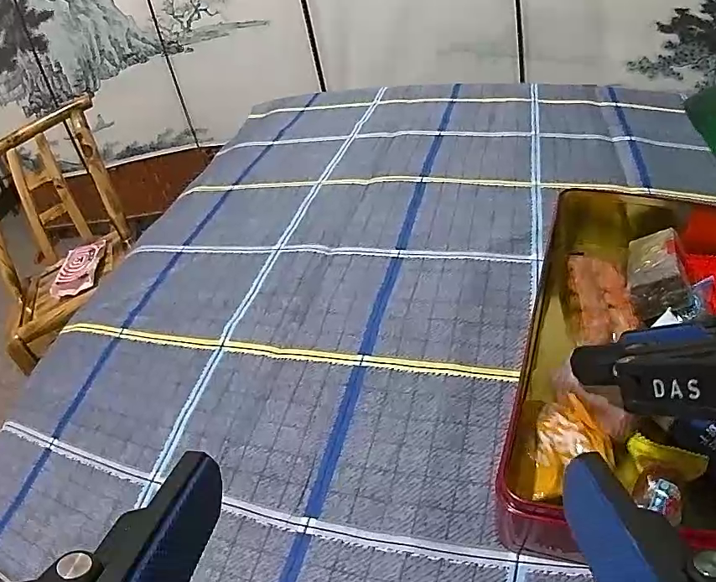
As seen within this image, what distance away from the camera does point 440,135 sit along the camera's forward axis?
54.1 cm

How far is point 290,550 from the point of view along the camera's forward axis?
228 mm

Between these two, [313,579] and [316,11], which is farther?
[316,11]

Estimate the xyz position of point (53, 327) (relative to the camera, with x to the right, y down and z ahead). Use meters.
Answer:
(-0.676, 0.071, 0.998)

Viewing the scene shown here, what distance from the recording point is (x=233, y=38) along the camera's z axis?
1.238m

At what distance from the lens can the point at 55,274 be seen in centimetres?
112.7

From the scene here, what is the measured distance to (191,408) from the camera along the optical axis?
31.1 centimetres

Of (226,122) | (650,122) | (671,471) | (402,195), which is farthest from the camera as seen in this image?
(226,122)

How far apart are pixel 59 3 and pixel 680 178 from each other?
1.698 m

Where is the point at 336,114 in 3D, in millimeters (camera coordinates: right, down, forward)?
(-30, -231, 648)

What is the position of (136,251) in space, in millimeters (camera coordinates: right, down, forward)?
(-221, -41, 480)

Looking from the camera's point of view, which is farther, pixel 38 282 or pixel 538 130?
pixel 38 282

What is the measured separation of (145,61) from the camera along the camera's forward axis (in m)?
1.365

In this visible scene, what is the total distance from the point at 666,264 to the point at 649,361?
0.154 metres

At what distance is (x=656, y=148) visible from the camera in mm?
453

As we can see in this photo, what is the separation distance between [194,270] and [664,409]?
381mm

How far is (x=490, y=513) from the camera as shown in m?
0.223

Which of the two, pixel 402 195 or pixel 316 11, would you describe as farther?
pixel 316 11

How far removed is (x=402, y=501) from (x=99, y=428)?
0.697 feet

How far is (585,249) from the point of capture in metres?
0.346

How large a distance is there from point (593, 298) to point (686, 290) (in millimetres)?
59

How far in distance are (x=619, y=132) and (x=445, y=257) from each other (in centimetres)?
28.9

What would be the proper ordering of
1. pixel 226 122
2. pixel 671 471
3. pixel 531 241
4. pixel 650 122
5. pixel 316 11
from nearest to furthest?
pixel 671 471 → pixel 531 241 → pixel 650 122 → pixel 316 11 → pixel 226 122
